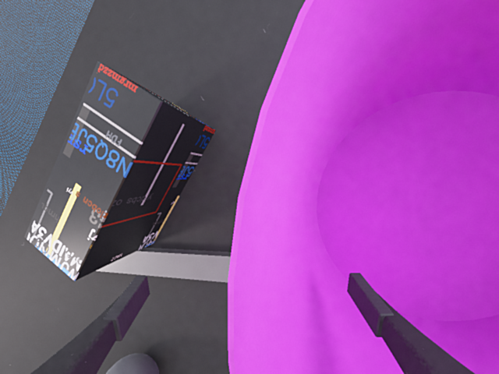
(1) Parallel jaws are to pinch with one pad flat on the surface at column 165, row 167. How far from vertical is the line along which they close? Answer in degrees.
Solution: 90
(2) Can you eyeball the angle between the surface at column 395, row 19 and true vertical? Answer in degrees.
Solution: 10
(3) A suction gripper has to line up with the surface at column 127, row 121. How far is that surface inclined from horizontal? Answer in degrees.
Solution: 0
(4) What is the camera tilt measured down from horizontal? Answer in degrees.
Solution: 77
